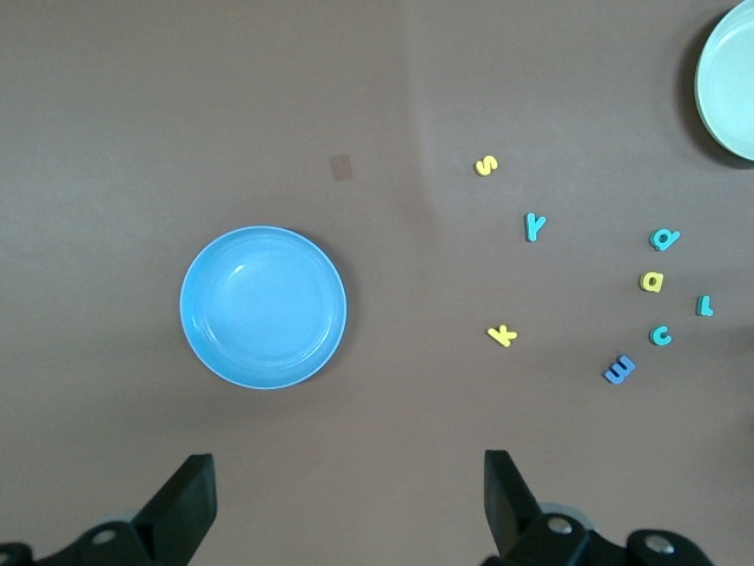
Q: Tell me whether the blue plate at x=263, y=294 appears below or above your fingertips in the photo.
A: Above
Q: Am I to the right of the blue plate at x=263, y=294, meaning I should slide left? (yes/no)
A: Yes
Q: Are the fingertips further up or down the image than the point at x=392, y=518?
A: Up
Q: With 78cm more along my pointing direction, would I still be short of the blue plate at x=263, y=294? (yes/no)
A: No
